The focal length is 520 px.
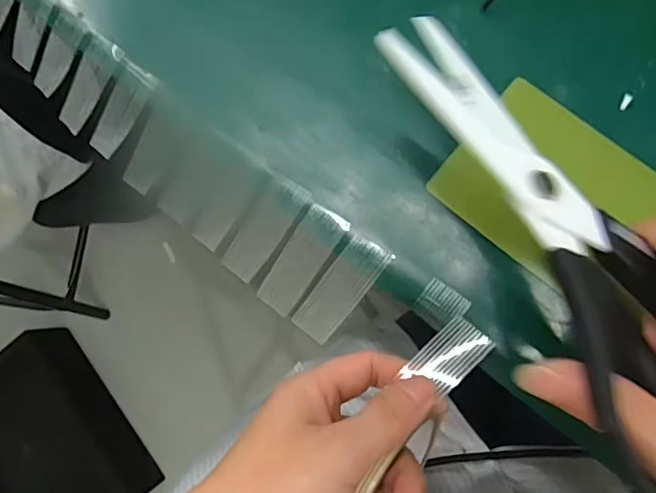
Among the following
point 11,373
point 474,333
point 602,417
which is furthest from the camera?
point 11,373

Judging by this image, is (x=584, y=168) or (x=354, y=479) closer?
(x=354, y=479)

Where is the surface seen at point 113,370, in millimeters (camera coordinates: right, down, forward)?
(-428, 247, 1043)

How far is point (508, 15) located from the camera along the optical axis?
0.782 feet

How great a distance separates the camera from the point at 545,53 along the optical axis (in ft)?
0.76

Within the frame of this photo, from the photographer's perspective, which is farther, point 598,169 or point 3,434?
point 3,434

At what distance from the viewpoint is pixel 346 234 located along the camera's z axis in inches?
9.41

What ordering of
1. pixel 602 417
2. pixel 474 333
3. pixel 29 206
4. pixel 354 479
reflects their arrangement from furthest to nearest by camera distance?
pixel 29 206
pixel 474 333
pixel 354 479
pixel 602 417

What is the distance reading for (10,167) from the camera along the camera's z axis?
0.57m

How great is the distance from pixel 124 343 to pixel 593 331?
1.02 meters

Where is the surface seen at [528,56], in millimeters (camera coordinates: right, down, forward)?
(90, -85, 235)

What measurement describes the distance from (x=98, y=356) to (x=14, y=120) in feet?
2.02

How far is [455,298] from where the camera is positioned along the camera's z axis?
0.749ft

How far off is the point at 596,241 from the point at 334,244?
109mm

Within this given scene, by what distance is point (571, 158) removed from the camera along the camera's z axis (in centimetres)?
23.0

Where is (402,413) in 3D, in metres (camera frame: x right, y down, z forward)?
(0.029, 0.064, 0.201)

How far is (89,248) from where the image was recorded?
39.14 inches

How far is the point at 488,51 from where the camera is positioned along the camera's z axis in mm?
240

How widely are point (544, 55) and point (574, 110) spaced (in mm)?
28

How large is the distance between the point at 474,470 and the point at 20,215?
581 millimetres

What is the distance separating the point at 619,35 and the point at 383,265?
0.14 m

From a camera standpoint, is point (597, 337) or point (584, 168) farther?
point (584, 168)

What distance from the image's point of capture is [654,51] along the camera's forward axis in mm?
227
